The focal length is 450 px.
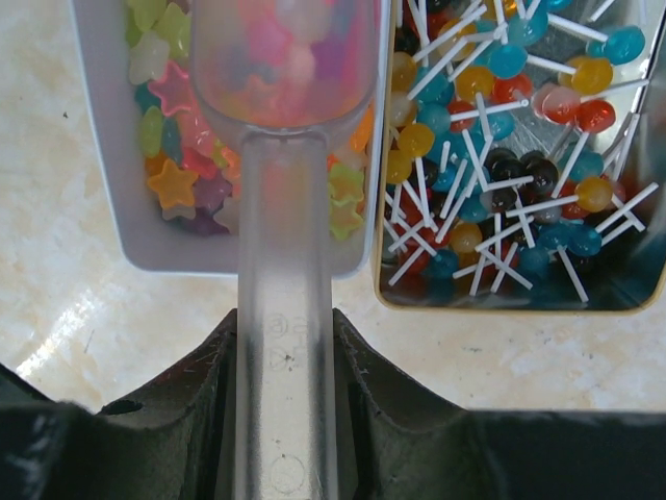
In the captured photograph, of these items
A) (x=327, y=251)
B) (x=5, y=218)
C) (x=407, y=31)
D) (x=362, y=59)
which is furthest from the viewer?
(x=5, y=218)

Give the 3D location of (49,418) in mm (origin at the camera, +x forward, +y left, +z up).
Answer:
(32, 21, -13)

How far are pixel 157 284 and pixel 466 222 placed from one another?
0.166m

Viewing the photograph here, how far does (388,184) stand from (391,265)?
0.038 m

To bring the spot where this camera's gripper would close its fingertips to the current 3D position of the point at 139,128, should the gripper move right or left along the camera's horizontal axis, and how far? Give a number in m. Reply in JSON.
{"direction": "left", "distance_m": 0.068}

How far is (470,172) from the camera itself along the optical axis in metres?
0.202

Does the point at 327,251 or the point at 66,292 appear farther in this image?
the point at 66,292

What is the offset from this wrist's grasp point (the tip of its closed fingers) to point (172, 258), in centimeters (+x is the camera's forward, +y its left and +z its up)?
(3.4, 5.2, 1.8)

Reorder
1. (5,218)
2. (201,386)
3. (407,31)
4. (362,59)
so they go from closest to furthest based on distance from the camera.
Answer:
(201,386), (362,59), (407,31), (5,218)

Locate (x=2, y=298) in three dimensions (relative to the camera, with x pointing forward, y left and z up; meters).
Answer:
(0.250, 0.195, -0.029)

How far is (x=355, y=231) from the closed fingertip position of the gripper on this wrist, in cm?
6.6

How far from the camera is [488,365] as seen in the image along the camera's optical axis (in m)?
0.266

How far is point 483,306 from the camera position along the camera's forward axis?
7.74 inches

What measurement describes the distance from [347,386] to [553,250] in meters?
0.170

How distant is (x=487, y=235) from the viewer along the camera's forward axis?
0.214 meters

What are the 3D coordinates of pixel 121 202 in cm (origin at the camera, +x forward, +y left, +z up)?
(16.7, 8.1, 1.8)

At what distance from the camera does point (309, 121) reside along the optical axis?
12.9cm

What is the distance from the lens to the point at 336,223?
20.8cm

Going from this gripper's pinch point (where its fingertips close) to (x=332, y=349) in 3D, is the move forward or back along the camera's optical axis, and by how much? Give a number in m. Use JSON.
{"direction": "back", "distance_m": 0.038}

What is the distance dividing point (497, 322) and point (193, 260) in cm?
16.9

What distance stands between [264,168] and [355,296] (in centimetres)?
13.6

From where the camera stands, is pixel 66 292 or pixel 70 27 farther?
pixel 66 292

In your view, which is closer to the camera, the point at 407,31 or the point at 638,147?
the point at 407,31

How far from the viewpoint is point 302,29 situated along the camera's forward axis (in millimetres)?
133

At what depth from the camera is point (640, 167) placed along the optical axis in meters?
0.199

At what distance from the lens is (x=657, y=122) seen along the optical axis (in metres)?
0.191

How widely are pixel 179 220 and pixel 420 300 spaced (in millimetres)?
117
